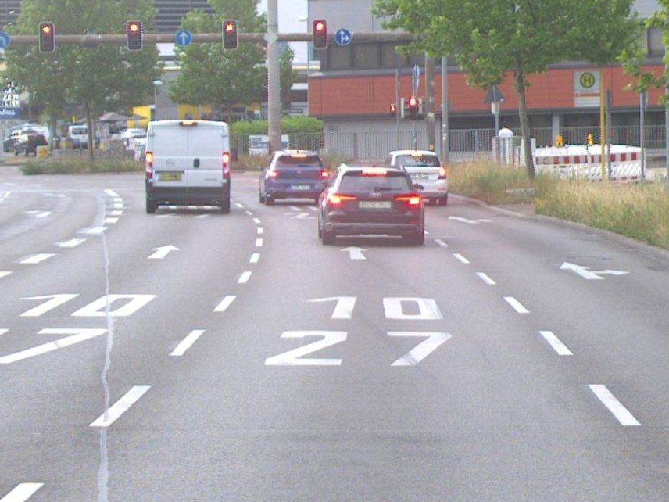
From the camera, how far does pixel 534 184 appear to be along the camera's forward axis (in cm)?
7310

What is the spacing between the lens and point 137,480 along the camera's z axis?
1370cm

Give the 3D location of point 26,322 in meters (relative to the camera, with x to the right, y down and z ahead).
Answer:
(-2.99, 0.69, 26.18)

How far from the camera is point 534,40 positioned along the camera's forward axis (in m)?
71.7

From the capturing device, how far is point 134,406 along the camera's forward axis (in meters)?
17.7

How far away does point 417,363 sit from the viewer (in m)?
21.7

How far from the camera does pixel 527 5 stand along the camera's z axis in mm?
73176

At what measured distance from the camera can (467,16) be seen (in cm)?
7236

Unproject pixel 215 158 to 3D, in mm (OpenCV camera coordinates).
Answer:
(-2834, -2201, 63960)

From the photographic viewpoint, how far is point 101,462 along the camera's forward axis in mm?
14604

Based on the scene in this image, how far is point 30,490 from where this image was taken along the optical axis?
13292 mm

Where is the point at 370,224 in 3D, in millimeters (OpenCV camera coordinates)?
(623, -463, 45764)
